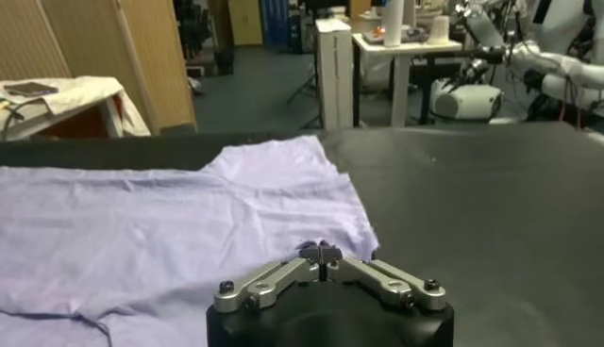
Question: Roughly how far is the spot at pixel (349, 37) from the spot at pixel (114, 323) in the actual scene?
Answer: 43.4 inches.

Question: Guess how far the spot at pixel (545, 238) is from the lens.
Answer: 11.2 inches.

Question: The spot at pixel (126, 331) is how far from the camera?
Answer: 9.0 inches.

Question: I need to know: is the spot at pixel (525, 22) nearer the camera than the spot at pixel (497, 287) is? (yes/no)
Answer: No.

Question: Which one's further back, the spot at pixel (114, 323) or the spot at pixel (421, 35)?
Answer: The spot at pixel (421, 35).

Question: Where along the depth axis is the spot at pixel (349, 37), counting from the camera?
Answer: 43.3 inches.

Question: dist the spot at pixel (497, 287) to the spot at pixel (545, 238)?
Answer: 3.5 inches.

